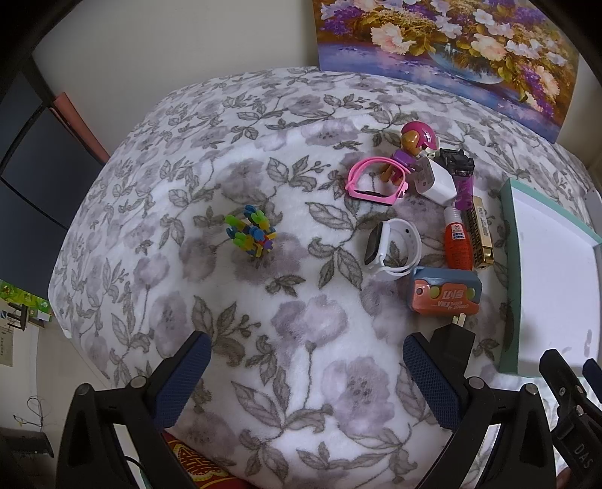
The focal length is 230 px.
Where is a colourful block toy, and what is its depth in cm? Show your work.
Pixel: (252, 234)
Edge pixels: (234, 243), (268, 219)
Apparent size = sqrt((268 - 234)**2 + (243 - 219)**2) = 42 px
Real size ~ 3.7 cm
Depth = focal length * real size / apparent size = 230 * 3.7 / 42 = 20.3 cm
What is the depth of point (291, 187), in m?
0.253
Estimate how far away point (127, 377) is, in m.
0.194
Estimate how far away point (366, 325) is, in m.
0.190
